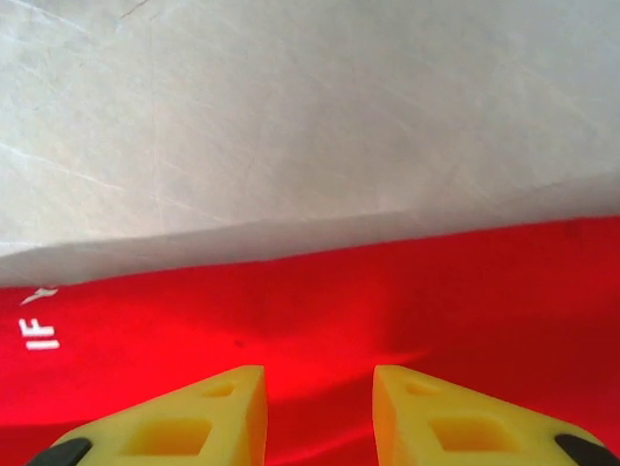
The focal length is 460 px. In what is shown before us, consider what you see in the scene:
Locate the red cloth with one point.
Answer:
(434, 285)

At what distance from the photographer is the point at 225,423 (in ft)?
0.227

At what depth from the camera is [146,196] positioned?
0.356 ft

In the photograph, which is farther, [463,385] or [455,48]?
[463,385]

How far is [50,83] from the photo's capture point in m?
0.101

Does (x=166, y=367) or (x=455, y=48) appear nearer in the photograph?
(x=455, y=48)

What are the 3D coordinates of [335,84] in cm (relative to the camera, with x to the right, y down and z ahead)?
(0.5, -2.9, 8.9)

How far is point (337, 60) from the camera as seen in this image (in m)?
0.087

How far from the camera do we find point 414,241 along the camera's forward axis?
97 mm

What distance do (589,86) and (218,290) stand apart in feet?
0.285

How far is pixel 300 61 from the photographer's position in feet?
0.289

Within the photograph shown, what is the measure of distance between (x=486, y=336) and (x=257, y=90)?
7.1 centimetres

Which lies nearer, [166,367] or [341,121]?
[341,121]

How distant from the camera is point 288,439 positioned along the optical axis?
11.5 centimetres

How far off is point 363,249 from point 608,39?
59 mm

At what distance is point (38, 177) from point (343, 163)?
0.076 metres

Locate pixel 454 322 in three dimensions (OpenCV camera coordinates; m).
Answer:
(0.031, 0.019, 0.099)

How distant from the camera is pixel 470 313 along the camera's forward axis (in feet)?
0.320
